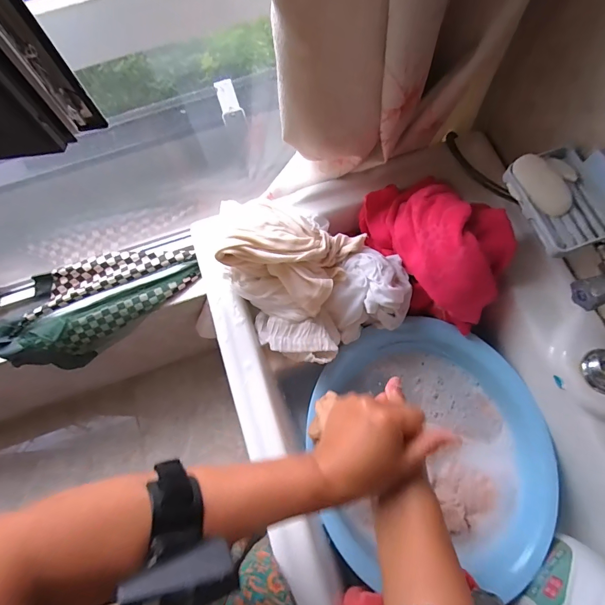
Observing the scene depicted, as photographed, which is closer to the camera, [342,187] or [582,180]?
[582,180]

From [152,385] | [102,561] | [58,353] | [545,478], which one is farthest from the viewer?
[152,385]

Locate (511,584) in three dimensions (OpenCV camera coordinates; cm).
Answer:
(27.4, 37.0, 49.1)

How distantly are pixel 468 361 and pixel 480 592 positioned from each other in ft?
1.023

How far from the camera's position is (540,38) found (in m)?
0.463

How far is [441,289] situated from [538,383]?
0.210 meters

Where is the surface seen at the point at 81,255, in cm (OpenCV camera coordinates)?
(-53.3, -11.3, 89.9)

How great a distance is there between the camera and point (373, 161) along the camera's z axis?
57.7cm

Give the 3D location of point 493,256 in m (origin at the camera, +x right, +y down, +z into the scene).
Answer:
(0.257, -0.062, 0.503)

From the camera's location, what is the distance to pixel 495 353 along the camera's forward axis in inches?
23.78

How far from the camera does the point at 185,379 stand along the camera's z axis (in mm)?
1256

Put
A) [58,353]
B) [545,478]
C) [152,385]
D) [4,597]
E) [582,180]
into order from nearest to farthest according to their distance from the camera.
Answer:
[4,597] → [582,180] → [545,478] → [58,353] → [152,385]

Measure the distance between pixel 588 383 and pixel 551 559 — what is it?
0.237 metres

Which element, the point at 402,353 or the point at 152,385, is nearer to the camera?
the point at 402,353

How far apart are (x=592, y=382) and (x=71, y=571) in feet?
1.887

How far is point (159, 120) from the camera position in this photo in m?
1.033

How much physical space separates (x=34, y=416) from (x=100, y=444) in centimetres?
31.5

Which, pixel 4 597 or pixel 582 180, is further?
pixel 582 180

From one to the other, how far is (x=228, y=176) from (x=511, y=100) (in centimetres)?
68.7

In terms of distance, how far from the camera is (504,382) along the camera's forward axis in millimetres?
596

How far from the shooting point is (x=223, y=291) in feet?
1.810

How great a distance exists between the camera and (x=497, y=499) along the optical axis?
557 mm

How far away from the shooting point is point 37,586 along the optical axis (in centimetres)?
21.6
